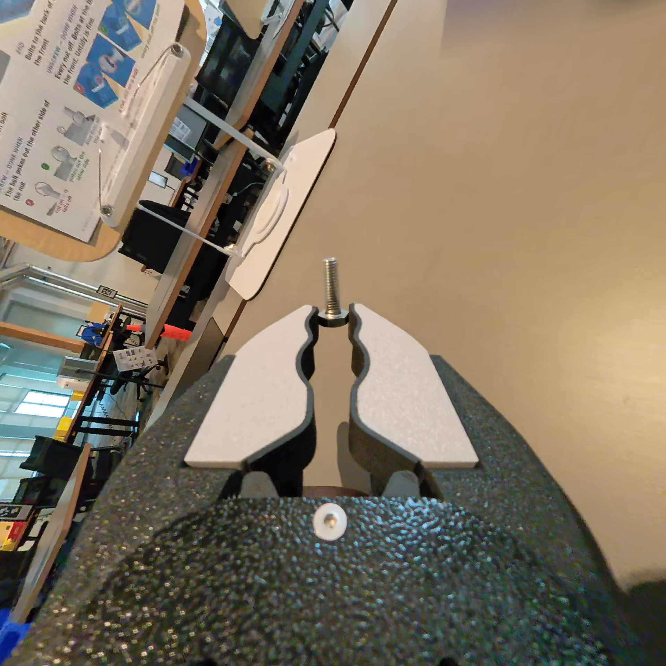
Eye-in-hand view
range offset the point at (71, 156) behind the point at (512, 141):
15.9 cm
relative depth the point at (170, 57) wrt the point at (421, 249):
13.3 cm
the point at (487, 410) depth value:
7.7 cm
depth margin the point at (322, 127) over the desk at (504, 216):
22.7 cm
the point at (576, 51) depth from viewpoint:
13.7 cm
